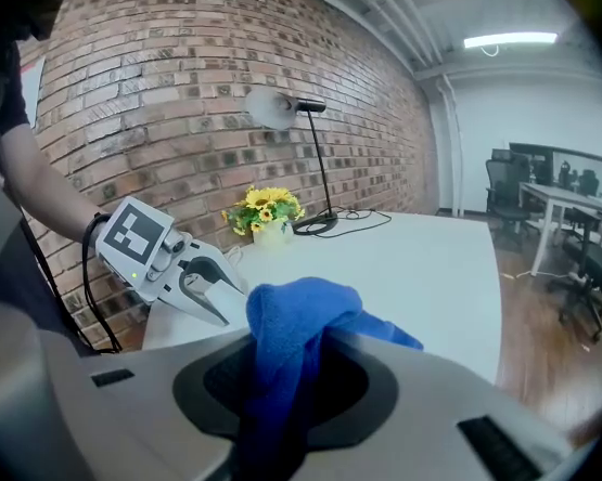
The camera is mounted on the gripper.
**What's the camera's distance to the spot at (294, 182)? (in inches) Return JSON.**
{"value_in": 24.6}

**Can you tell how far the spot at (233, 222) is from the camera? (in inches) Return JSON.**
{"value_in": 19.8}

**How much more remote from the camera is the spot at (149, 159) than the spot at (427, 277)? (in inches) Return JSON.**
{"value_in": 3.4}

